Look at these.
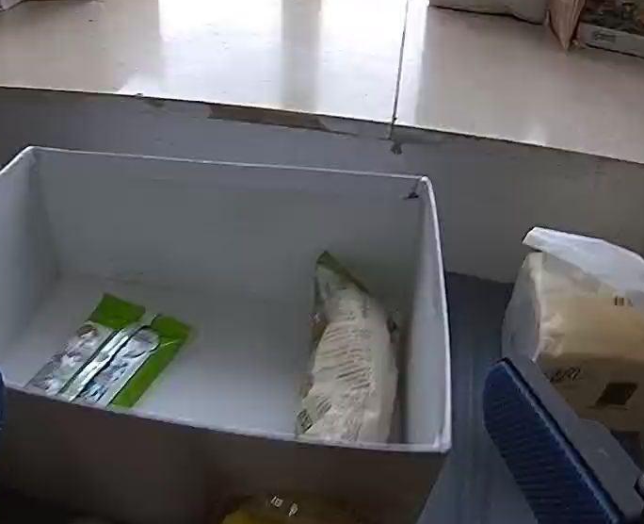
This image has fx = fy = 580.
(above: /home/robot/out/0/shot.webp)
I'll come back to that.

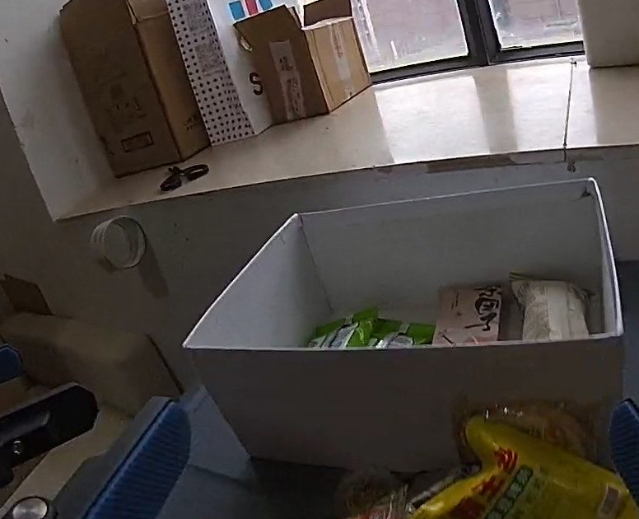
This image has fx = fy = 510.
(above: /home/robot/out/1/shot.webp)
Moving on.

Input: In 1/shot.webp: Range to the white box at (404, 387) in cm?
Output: 28
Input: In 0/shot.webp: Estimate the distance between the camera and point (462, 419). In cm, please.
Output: 37
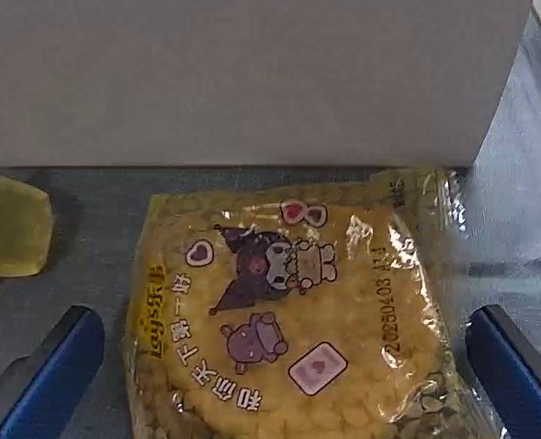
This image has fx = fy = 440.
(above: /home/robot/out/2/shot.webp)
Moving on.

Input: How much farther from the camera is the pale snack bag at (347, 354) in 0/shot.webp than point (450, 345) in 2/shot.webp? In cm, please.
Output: 24
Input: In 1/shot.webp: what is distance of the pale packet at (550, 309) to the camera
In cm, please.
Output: 36
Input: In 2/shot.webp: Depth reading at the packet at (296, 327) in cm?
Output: 11
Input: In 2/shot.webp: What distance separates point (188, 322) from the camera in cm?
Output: 11
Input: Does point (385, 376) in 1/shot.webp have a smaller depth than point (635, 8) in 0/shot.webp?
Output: Yes
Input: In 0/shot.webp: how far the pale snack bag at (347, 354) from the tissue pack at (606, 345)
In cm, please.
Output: 16
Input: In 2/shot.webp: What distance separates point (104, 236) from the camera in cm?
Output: 15
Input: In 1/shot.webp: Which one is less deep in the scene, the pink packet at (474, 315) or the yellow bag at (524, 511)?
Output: yellow bag
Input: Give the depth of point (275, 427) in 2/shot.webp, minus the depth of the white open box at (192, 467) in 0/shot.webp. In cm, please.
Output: -14
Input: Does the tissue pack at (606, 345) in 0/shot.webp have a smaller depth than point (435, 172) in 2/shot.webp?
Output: No
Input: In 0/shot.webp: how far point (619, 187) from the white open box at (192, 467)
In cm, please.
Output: 36
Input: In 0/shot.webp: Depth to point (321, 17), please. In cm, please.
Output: 63
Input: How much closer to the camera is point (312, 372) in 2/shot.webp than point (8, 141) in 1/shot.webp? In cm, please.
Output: 77
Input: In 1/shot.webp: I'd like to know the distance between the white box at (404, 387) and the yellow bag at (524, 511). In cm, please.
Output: 10
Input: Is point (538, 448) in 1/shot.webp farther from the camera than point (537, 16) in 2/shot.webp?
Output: Yes
